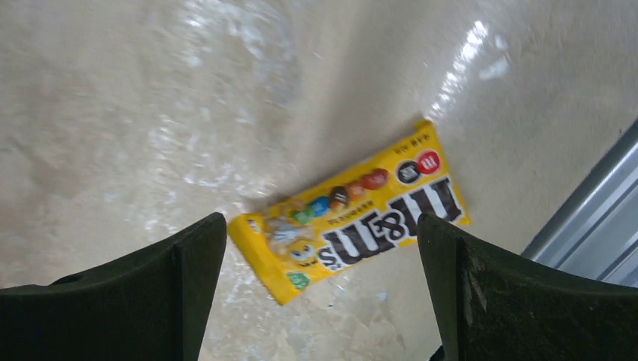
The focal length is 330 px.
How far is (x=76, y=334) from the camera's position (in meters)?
0.060

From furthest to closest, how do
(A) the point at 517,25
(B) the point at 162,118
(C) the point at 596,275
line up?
(C) the point at 596,275
(B) the point at 162,118
(A) the point at 517,25

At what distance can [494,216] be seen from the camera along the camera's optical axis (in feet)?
0.634

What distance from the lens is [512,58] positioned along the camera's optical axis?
0.159 metres

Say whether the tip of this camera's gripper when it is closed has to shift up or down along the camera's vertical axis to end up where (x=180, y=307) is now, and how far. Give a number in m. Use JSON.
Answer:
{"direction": "down", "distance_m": 0.023}

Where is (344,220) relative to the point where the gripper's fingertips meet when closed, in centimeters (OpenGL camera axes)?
(1.3, -0.4, -3.5)

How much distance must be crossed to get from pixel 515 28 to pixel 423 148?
2.78 inches

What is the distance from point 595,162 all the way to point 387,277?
13.5 centimetres

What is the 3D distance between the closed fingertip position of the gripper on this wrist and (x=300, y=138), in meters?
0.053

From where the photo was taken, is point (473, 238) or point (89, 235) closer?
point (473, 238)

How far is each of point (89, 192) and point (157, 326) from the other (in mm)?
153

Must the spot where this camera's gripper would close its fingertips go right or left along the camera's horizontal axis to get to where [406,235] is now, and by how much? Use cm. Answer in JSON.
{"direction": "right", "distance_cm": 4.8}

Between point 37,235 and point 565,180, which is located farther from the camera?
point 37,235

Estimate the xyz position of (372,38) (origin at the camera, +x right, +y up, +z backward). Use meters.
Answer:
(0.023, 0.072, -0.159)

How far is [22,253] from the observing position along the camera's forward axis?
0.220m

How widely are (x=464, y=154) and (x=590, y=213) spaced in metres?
0.082

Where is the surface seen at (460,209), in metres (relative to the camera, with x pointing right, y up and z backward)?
(0.075, -0.013, -0.181)

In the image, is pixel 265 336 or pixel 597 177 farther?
pixel 265 336

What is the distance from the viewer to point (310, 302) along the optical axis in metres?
0.226

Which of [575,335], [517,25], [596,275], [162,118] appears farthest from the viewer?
[596,275]

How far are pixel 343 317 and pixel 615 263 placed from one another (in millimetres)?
173

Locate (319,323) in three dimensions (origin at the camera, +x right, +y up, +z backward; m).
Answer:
(-0.004, -0.098, -0.233)

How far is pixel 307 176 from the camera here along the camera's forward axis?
0.620ft

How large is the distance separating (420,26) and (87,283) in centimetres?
16.3

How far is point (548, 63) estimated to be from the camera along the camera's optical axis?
0.159 m

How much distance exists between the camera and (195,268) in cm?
11.4

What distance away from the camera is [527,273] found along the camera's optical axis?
0.078m
